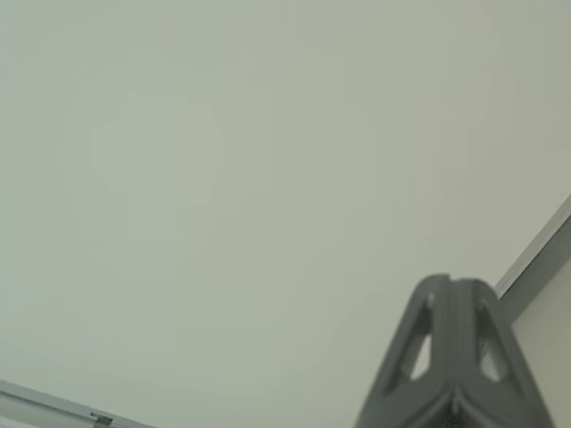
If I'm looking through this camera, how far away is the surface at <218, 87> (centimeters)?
around 79.6 centimeters
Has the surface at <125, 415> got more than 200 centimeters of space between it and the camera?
no
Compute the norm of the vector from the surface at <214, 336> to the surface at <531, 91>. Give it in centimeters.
around 57.0 centimeters
